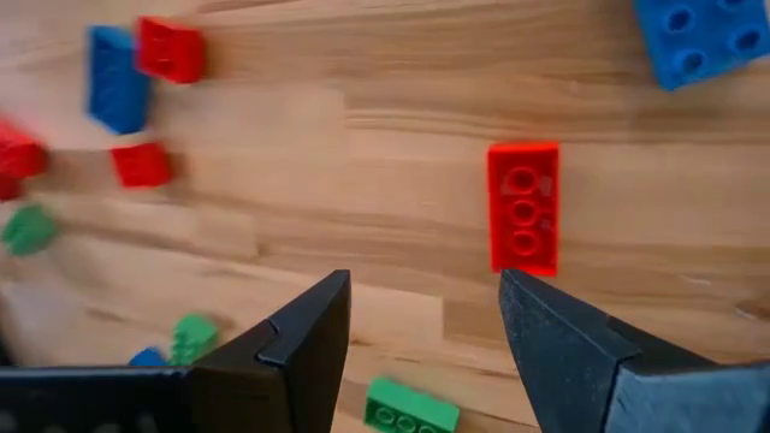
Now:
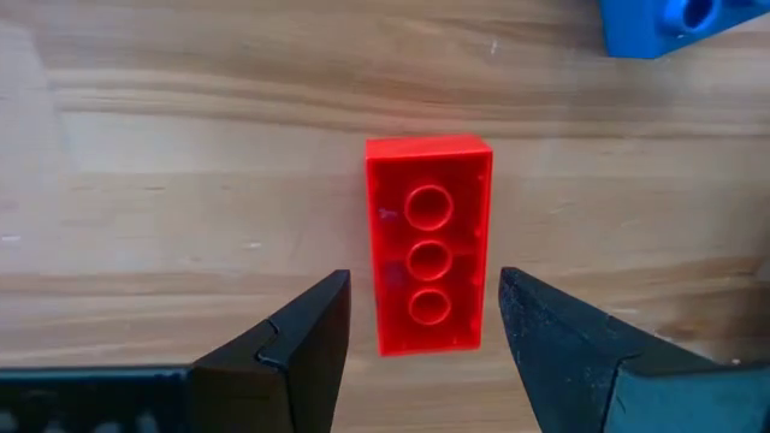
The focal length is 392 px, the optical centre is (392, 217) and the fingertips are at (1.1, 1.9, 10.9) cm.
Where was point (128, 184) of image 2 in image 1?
[371, 165]
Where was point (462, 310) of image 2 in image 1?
[545, 249]
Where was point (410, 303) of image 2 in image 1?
[511, 240]
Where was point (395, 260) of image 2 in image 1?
[501, 213]
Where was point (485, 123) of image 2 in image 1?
[574, 134]
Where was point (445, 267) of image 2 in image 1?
[533, 219]
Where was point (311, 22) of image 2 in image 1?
[473, 81]
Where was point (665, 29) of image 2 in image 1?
[674, 72]
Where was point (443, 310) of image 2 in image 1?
[532, 246]
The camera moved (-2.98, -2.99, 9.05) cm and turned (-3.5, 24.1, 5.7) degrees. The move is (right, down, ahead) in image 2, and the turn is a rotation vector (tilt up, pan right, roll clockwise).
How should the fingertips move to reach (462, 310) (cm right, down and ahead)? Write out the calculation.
Match in image 1: (545, 249)
Lens distortion: small
With the camera's turn undone = (545, 249) rotated by (3.5, -24.1, -5.7) degrees = (374, 217)
Disparity in y = 217 − 310 = -93 px
Pixels from centre = 217 − 217 = 0 px
Depth = (focal length × move down − pixels from centre × move ahead) / disparity = (392 × (-2.99) − 0 × 9.05) / (-93) = (-1172.08 − 0) / (-93) = -1172.08 / (-93) = 12.6 cm
Right of the camera = (x − centre x) × depth / focal length = (462 − 392) × 12.6 / 392 = 2.2 cm
Down from the camera = (y − centre y) × depth / focal length = (310 − 217) × 12.6 / 392 = 3.0 cm
Offset = (right, down, depth) − fingertips = (2.2, 3.0, 12.6) − (1.1, 1.9, 10.9) = (1.1, 1.1, 1.7) cm
Between the fingers? maybe
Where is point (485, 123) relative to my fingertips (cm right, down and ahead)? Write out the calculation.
Match in image 1: (574, 134)
Lens distortion: small
With the camera's turn undone = (574, 134) rotated by (3.5, -24.1, -5.7) degrees = (390, 108)
Disparity in x = 390 − 485 = -95 px
Pixels from centre = 390 − 392 = -2 px
Depth = (focal length × move right − pixels from centre × move ahead) / disparity = (392 × (-2.98) − (-2) × 9.05) / (-95) = (-1168.16 − (-18.1)) / (-95) = -1150.06 / (-95) = 12.1 cm
Right of the camera = (x − centre x) × depth / focal length = (485 − 392) × 12.1 / 392 = 2.9 cm
Down from the camera = (y − centre y) × depth / focal length = (123 − 217) × 12.1 / 392 = -2.9 cm
Offset = (right, down, depth) − fingertips = (2.9, -2.9, 12.1) − (1.1, 1.9, 10.9) = (1.8, -4.8, 1.2) cm
Between the fingers? no
